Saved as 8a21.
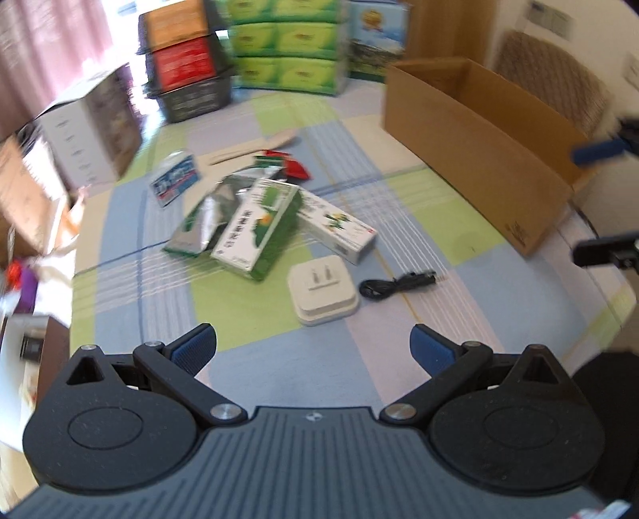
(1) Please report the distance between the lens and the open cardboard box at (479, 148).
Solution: 319 millimetres.
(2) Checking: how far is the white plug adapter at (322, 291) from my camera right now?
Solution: 286 millimetres.
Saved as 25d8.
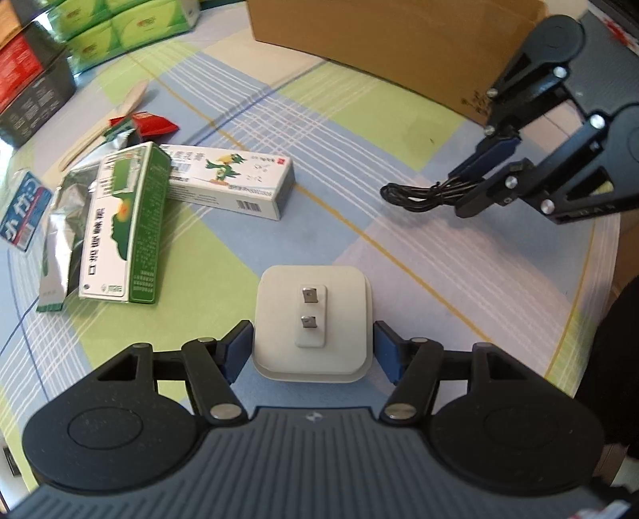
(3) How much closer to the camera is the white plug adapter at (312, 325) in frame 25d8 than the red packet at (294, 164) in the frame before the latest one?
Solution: 273 millimetres.
